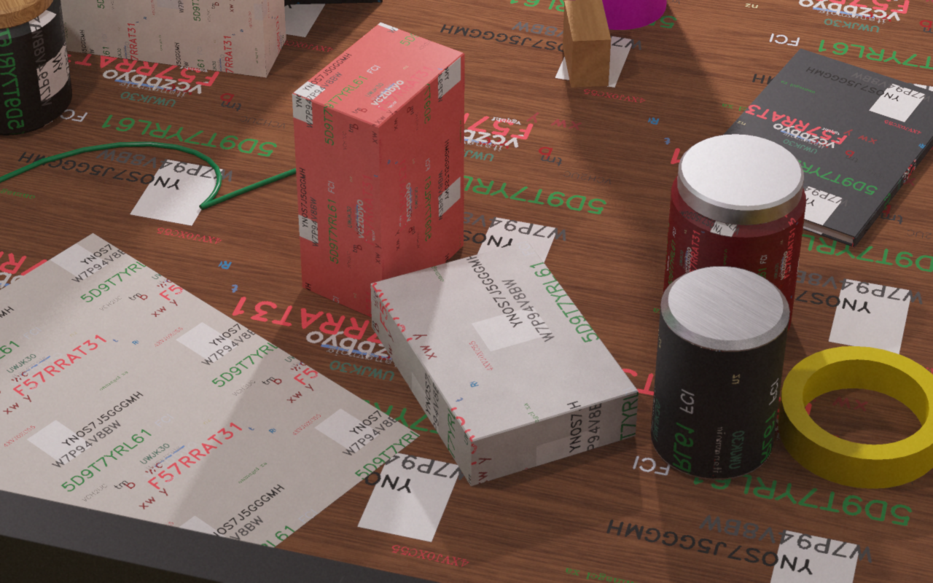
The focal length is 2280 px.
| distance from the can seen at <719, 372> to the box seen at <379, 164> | 0.25m |
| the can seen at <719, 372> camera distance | 1.30m |
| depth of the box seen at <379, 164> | 1.38m |
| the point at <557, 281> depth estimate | 1.44m |
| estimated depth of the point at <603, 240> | 1.53m |
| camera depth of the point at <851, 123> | 1.62m |
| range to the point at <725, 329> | 1.29m |
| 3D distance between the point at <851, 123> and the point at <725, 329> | 0.38m |
